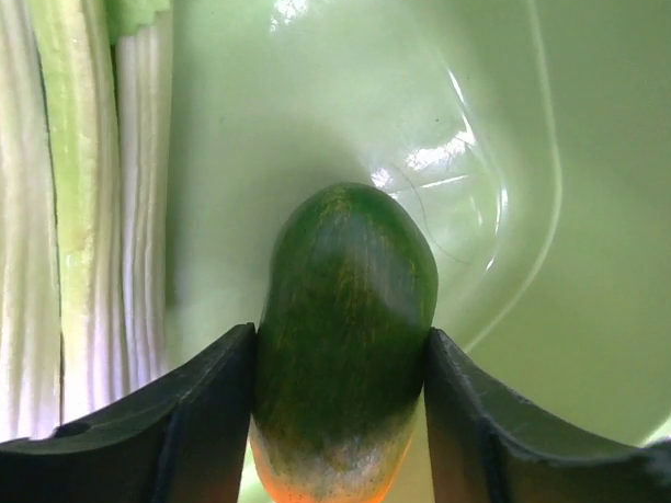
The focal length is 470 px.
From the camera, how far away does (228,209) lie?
0.154 metres

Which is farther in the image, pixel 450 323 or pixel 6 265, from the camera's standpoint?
pixel 450 323

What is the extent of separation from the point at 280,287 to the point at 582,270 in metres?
0.104

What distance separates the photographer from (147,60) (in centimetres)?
11.3

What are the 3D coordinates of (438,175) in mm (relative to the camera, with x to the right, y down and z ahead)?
(36, -27, 165)

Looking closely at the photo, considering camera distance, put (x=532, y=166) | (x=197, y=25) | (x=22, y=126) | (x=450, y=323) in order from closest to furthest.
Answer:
(x=22, y=126), (x=197, y=25), (x=532, y=166), (x=450, y=323)

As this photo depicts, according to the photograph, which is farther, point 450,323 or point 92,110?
point 450,323

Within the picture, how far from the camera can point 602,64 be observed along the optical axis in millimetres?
106

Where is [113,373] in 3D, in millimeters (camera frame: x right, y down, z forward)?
(-62, 34, 136)

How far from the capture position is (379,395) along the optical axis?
12.1 cm

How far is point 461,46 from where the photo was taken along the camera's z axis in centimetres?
14.0

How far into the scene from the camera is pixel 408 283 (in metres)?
0.123

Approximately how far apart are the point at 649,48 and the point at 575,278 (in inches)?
3.44

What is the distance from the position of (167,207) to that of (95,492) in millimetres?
104

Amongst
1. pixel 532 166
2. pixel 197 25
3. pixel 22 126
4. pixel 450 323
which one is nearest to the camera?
pixel 22 126

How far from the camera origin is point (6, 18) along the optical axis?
0.095 m

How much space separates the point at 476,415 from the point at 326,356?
0.048m

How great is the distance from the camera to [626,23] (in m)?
0.093

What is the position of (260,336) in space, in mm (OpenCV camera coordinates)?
(-20, 23, 131)

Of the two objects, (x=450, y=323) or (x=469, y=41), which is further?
(x=450, y=323)

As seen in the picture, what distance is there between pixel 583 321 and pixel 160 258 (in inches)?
5.50

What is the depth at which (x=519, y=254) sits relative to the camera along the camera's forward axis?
180 mm

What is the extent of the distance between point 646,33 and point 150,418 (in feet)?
0.386
